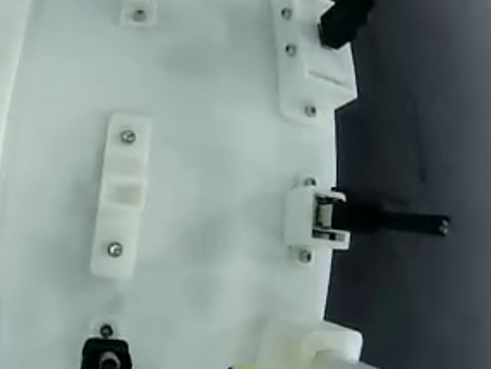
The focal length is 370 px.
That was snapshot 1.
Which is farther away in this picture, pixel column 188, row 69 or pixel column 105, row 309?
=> Pixel column 188, row 69.
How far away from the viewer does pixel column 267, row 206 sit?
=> 149 millimeters.
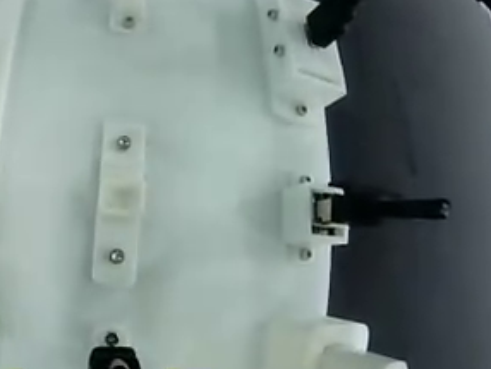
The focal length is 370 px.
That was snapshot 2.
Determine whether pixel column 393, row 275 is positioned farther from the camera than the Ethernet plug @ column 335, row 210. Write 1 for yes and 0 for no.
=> 1
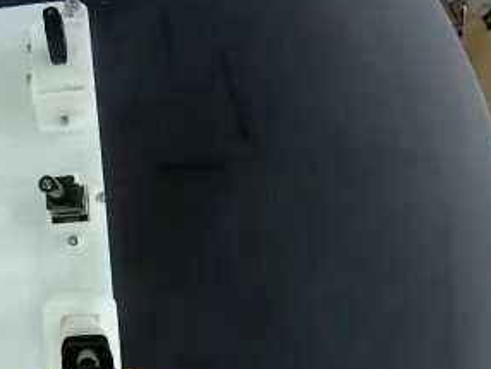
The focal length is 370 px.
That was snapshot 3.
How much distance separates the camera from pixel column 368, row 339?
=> 224 millimeters.
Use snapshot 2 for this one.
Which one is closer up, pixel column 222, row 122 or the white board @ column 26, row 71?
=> The white board @ column 26, row 71.
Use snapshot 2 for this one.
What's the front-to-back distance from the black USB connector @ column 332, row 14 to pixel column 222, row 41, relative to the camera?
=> 23 millimeters.
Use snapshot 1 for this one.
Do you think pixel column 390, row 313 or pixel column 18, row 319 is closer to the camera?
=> Pixel column 18, row 319.
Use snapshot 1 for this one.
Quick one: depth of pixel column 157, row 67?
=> 138 millimeters.
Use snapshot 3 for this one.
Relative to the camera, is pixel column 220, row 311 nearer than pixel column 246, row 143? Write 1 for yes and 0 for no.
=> 1
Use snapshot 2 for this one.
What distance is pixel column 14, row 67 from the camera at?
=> 114 millimeters.
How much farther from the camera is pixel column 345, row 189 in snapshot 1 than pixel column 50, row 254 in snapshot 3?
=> 31 millimeters.
